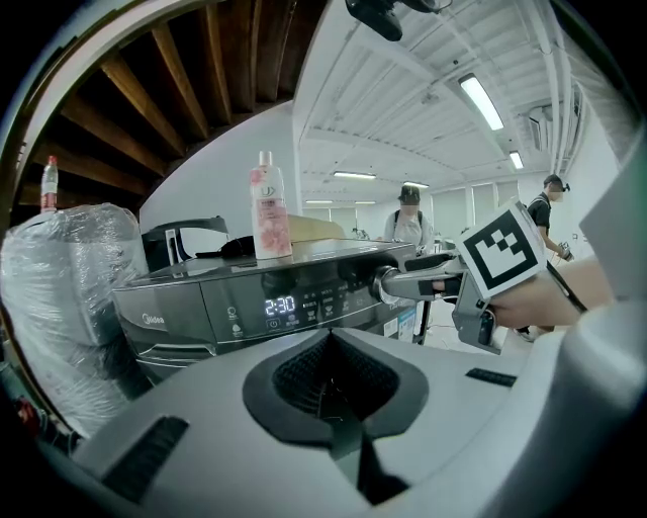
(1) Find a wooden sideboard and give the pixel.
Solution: not in frame
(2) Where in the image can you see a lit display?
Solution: (278, 305)
